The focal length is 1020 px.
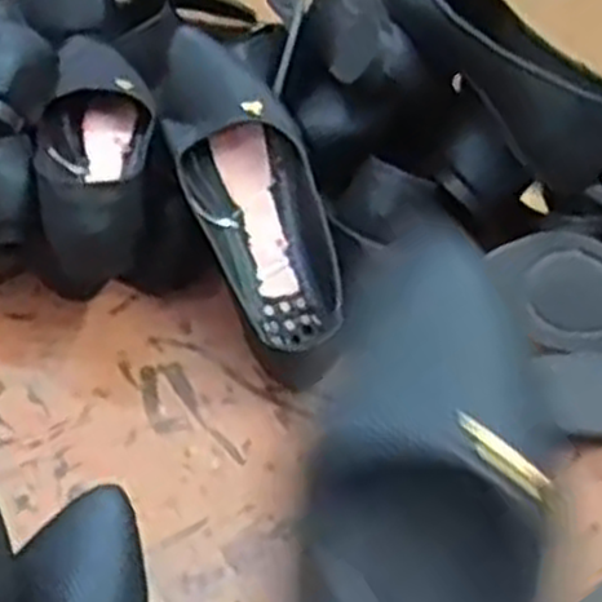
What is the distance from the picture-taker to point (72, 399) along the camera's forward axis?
2.265ft

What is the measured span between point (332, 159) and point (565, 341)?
0.212 metres

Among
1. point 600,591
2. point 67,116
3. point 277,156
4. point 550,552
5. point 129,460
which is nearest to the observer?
point 550,552

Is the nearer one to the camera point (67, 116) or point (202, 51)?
point (202, 51)

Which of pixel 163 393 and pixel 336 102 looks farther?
pixel 336 102

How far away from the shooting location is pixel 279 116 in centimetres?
69.8

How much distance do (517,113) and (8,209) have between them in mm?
353

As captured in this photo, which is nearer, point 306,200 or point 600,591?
point 600,591

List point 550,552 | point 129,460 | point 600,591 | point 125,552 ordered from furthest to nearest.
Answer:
point 129,460 > point 600,591 > point 125,552 > point 550,552

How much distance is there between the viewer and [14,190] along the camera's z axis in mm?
686

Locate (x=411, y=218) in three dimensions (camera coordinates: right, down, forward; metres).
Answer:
(0.076, -0.057, 0.709)

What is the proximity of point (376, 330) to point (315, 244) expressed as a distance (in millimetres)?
72

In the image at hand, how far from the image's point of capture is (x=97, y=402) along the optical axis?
68.8 cm

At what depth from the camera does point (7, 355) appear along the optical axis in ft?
2.367

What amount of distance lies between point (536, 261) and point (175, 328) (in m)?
0.262

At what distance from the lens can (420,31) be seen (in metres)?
0.720

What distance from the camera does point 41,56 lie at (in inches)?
27.51

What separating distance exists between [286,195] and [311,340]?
0.343ft

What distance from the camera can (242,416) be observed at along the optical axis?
2.233 ft

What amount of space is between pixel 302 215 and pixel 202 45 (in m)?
0.138

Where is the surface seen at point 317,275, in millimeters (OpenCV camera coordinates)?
(11, -17, 706)

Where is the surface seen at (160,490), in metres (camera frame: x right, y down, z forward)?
(-0.089, 0.120, 0.641)

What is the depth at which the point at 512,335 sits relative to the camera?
70.3cm
